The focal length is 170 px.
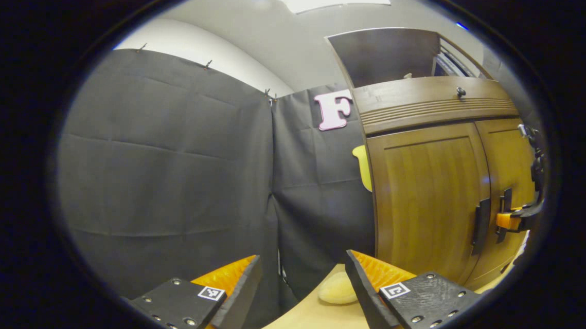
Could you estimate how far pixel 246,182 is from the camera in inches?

around 33.9 inches

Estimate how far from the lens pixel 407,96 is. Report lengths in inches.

around 10.7 inches

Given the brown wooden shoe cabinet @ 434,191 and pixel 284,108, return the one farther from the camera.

pixel 284,108

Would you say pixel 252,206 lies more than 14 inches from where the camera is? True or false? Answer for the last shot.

true

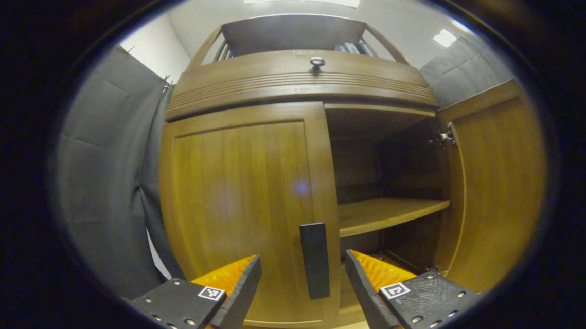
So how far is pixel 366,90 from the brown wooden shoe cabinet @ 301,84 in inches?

around 4.4 inches

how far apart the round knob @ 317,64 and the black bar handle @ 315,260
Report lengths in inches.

around 13.5 inches

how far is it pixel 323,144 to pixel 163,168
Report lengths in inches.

around 10.0 inches

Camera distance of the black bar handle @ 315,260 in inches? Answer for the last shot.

around 7.1 inches

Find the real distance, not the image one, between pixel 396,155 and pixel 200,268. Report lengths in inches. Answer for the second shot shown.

around 23.4 inches

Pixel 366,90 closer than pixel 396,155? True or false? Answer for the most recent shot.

true

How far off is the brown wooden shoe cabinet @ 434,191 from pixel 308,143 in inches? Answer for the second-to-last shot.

around 31.0 inches

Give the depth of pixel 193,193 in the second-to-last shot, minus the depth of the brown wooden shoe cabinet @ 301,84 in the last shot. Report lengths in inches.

15.8 inches

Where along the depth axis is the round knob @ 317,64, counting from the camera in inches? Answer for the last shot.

around 9.1 inches

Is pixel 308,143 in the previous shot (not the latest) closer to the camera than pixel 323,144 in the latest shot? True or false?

false

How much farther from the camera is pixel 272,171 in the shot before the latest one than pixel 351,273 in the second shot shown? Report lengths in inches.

35.6 inches

